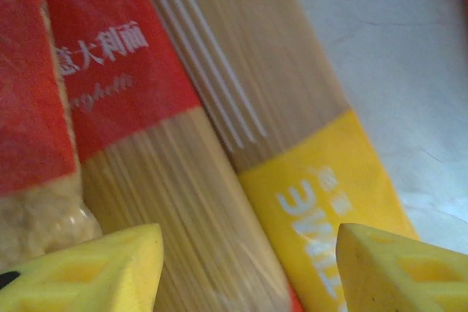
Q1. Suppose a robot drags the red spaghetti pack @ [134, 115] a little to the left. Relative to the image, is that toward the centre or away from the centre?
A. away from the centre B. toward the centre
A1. A.

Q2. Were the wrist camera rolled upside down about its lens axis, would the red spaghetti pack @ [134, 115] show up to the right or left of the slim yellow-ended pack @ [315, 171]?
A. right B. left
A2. A.

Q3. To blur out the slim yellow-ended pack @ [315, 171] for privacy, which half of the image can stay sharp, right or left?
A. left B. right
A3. A.

